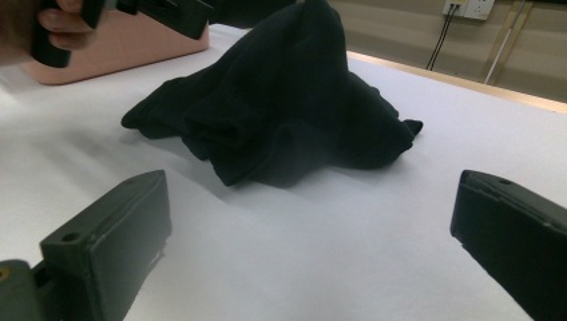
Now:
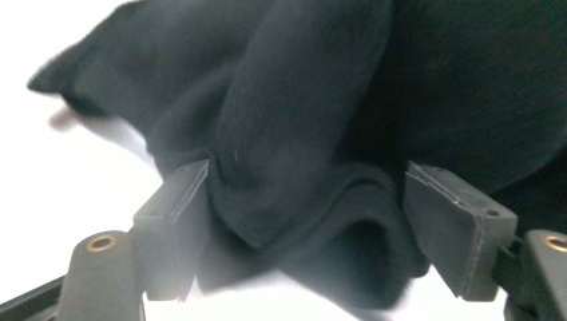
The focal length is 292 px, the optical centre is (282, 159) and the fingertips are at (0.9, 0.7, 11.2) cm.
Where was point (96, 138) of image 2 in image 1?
[154, 149]
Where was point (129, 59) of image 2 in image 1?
[173, 103]
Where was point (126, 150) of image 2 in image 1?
[172, 153]
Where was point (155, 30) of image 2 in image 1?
[186, 87]
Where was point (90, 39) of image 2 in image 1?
[150, 98]
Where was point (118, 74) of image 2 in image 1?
[167, 111]
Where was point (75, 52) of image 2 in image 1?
[142, 105]
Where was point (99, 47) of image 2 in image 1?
[156, 101]
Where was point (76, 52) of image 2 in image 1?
[143, 105]
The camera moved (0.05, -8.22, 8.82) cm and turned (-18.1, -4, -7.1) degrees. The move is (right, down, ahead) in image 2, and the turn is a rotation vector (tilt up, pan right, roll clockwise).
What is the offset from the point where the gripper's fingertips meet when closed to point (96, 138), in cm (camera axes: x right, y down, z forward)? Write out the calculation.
Match in image 1: (154, 149)
Lens distortion: small
Without the rotation = (154, 149) rotated by (18.1, 4, 7.1) degrees = (178, 39)
Disparity in y = 39 - 138 = -99 px
Pixels from centre = 39 - 159 = -120 px
Depth = (focal length × move down - pixels from centre × move ahead) / disparity = (292 × (-8.22) - (-120) × 8.82) / (-99) = (-2400.24 - (-1058.4)) / (-99) = -1341.84 / (-99) = 13.6 cm
Right of the camera = (x - centre x) × depth / focal length = (96 - 282) × 13.6 / 292 = -8.7 cm
Down from the camera = (y - centre y) × depth / focal length = (138 - 159) × 13.6 / 292 = -1.0 cm
From the fingertips = (right, down, depth) - fingertips = (-8.7, -1.0, 13.6) - (0.9, 0.7, 11.2) = (-9.6, -1.7, 2.4) cm
Would the fingertips close on that exact spot? no
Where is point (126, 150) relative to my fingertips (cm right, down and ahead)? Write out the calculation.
Match in image 1: (172, 153)
Lens distortion: small
Without the rotation = (172, 153) rotated by (18.1, 4, 7.1) degrees = (196, 45)
Disparity in y = 45 - 150 = -105 px
Pixels from centre = 45 - 159 = -114 px
Depth = (focal length × move down - pixels from centre × move ahead) / disparity = (292 × (-8.22) - (-114) × 8.82) / (-105) = (-2400.24 - (-1005.48)) / (-105) = -1394.76 / (-105) = 13.3 cm
Right of the camera = (x - centre x) × depth / focal length = (126 - 282) × 13.3 / 292 = -7.1 cm
Down from the camera = (y - centre y) × depth / focal length = (150 - 159) × 13.3 / 292 = -0.4 cm
From the fingertips = (right, down, depth) - fingertips = (-7.1, -0.4, 13.3) - (0.9, 0.7, 11.2) = (-8.0, -1.1, 2.1) cm
Would the fingertips close on that exact spot? no
